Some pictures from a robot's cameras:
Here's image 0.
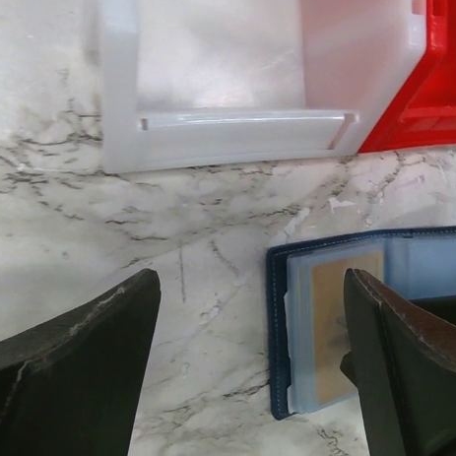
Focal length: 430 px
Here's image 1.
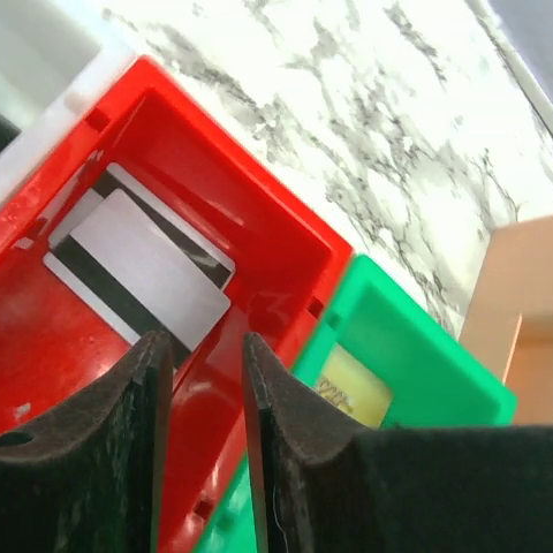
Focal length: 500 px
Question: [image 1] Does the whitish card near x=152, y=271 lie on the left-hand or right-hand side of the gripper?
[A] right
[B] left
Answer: [B] left

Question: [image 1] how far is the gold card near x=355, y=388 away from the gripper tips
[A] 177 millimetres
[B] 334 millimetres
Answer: [A] 177 millimetres

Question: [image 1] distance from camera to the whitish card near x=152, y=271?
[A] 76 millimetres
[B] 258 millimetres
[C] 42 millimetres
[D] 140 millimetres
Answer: [B] 258 millimetres

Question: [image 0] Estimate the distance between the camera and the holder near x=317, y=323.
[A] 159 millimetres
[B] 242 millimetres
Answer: [B] 242 millimetres

